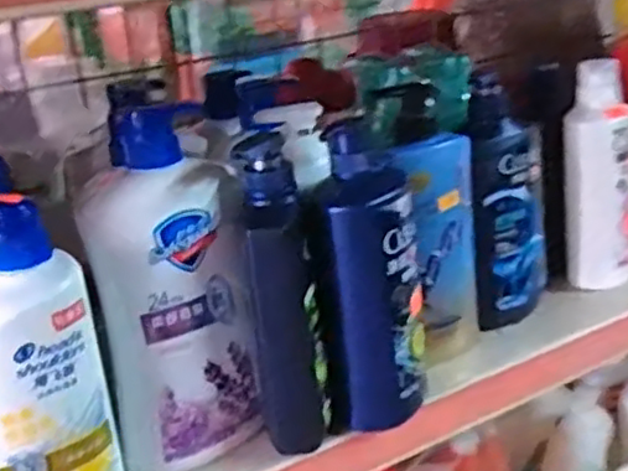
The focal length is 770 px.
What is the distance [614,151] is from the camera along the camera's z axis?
69.2 cm

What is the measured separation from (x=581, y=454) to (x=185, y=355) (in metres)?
0.59

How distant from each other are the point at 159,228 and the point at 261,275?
73mm

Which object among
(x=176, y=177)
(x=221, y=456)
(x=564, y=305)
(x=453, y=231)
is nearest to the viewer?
(x=176, y=177)

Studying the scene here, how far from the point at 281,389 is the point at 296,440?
4.2cm

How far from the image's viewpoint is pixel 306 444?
562 mm

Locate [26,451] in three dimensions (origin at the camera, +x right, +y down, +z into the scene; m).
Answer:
(-0.167, 0.125, 0.455)

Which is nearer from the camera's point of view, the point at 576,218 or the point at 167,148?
the point at 167,148

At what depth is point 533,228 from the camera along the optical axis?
0.68 metres

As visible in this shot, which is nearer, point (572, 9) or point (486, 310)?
point (486, 310)

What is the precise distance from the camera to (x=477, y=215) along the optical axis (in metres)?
0.65

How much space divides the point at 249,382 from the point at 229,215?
128 millimetres

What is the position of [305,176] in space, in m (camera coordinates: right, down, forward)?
(-0.007, -0.045, 0.585)

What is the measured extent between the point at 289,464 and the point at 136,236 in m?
0.20

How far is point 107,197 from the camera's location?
0.48 metres

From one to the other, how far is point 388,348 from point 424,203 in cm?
11.4

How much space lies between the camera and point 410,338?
1.840 ft

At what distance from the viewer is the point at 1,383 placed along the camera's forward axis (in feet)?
1.44

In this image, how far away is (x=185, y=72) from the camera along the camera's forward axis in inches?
26.18

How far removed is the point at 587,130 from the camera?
2.281 feet

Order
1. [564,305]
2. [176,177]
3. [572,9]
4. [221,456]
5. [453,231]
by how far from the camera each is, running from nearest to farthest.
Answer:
[176,177], [221,456], [453,231], [564,305], [572,9]

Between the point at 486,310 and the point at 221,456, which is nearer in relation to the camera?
the point at 221,456

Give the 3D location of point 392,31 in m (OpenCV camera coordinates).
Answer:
(0.086, -0.225, 0.841)
